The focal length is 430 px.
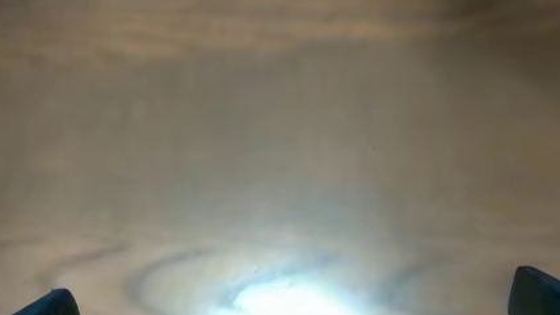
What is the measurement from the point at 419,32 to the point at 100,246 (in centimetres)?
35.3

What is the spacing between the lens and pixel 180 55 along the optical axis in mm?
405

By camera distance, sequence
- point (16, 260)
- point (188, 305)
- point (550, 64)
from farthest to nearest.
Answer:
point (16, 260) → point (188, 305) → point (550, 64)

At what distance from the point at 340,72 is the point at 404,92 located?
0.188ft

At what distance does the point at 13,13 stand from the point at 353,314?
0.46 m

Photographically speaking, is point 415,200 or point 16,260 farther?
point 16,260

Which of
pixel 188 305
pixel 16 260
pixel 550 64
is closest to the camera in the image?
pixel 550 64

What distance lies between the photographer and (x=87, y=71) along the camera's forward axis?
426mm

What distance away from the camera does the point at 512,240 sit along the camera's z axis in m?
0.34

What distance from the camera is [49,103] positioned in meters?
0.43

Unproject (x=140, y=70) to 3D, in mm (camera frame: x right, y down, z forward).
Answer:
(-134, -84, 413)

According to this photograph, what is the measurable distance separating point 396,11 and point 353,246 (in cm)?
20.5

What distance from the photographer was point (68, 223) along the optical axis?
41.9 centimetres

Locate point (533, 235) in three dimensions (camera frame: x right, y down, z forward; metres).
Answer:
(0.200, 0.062, 0.332)

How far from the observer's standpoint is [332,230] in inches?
14.36

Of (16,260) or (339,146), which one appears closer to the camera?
(339,146)

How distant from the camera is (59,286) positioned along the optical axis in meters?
0.42

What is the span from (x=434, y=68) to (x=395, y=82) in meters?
0.03

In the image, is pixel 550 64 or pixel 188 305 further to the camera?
pixel 188 305

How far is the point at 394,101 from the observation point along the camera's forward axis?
36.1 centimetres

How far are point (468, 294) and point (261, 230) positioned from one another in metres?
0.18

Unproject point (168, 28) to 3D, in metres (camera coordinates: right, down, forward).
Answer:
(-0.107, -0.124, 0.409)

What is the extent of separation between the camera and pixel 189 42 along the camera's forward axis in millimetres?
404
